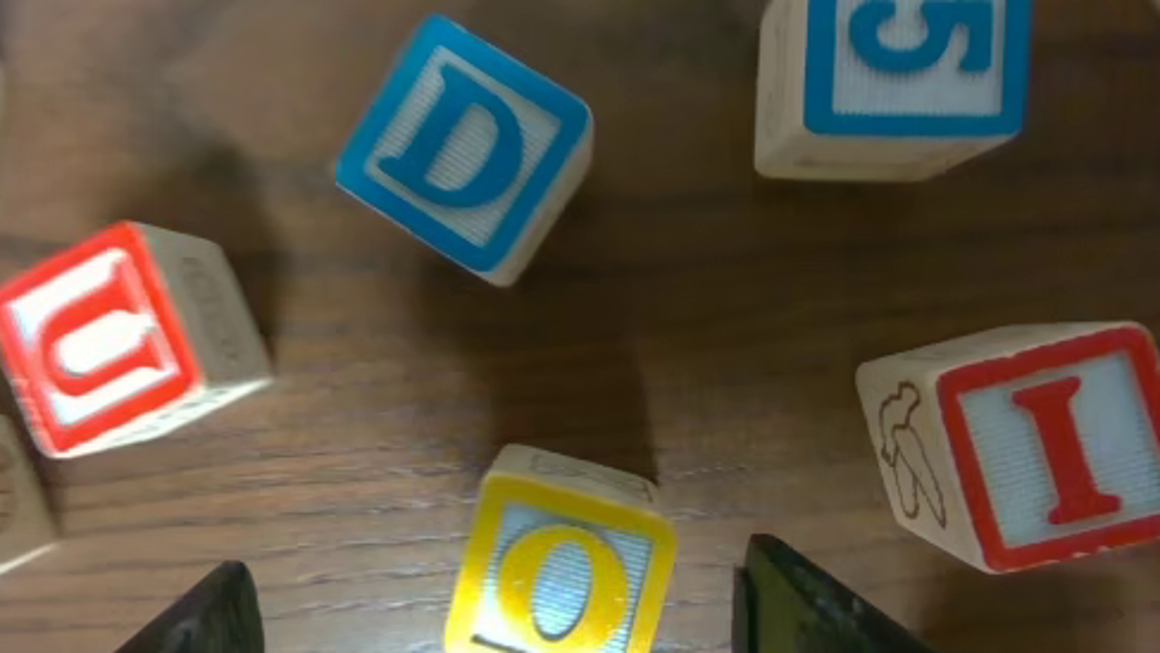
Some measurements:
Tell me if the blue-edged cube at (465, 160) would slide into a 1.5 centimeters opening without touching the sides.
No.
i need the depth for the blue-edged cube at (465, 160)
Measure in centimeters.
11.8
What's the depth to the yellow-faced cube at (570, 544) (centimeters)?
11.5
